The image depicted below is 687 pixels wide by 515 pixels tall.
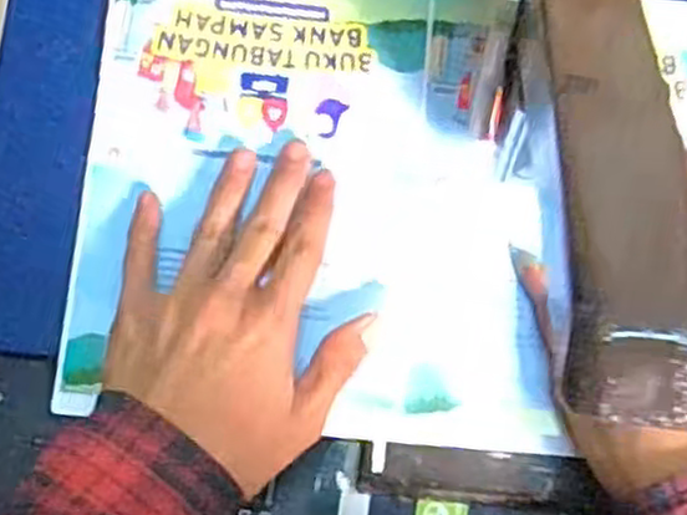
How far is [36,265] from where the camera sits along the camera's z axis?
42.0 cm

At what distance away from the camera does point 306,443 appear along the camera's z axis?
0.375 meters

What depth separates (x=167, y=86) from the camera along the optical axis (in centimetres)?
43.5

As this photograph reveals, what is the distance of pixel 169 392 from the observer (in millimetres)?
355

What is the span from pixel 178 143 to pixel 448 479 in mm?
200

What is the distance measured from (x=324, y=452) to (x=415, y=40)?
203 mm

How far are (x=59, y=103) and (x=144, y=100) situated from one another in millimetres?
40

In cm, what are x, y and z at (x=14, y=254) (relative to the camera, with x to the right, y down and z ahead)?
(-15.1, -0.1, 42.3)

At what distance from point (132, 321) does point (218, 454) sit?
6.8 cm

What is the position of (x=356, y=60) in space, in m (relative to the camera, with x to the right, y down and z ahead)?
(0.007, -0.095, 0.436)

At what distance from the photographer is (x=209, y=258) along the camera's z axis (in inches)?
15.38

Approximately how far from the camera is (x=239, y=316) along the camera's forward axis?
367 mm

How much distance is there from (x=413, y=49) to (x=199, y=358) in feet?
0.609

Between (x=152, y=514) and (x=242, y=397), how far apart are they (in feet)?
0.184

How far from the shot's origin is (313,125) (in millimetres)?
429

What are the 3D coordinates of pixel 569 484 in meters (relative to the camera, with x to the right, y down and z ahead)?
(0.101, 0.102, 0.394)

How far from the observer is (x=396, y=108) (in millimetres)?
431

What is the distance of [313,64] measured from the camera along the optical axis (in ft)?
1.427
